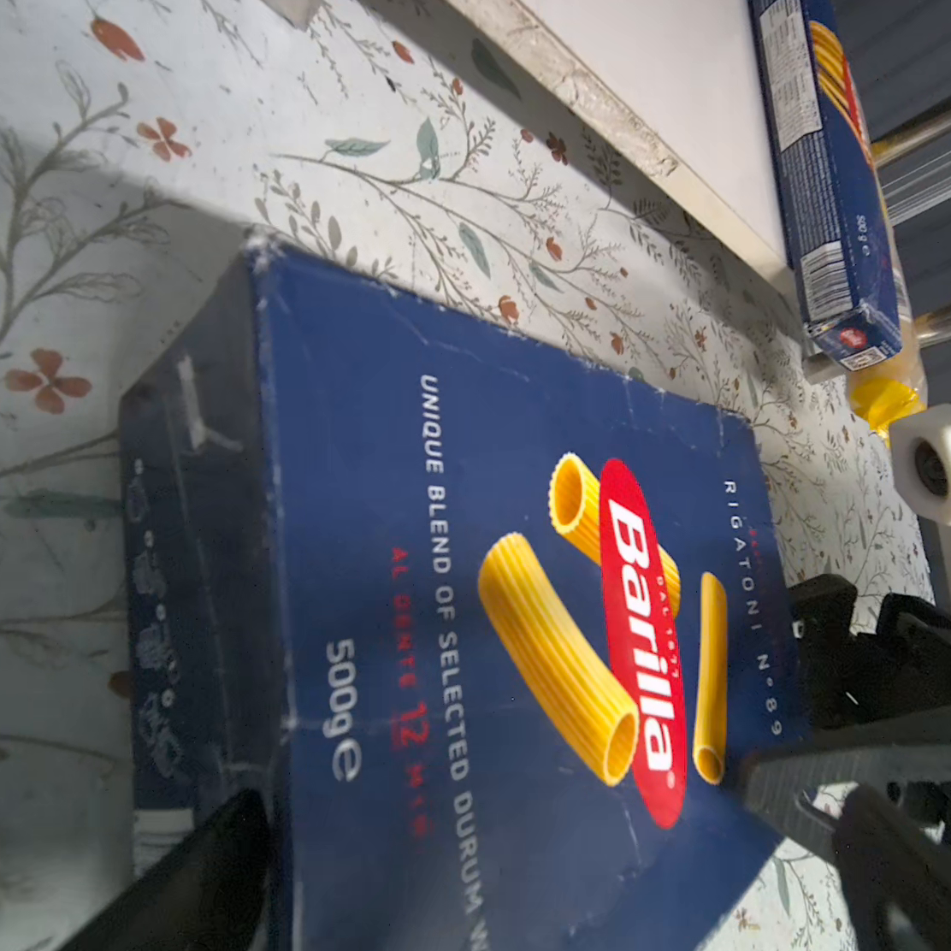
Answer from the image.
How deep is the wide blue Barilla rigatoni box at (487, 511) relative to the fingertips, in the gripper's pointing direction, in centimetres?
Around 4.3 centimetres forward.
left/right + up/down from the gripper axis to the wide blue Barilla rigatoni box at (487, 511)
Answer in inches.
It's 0.5 inches to the left and 1.2 inches up.
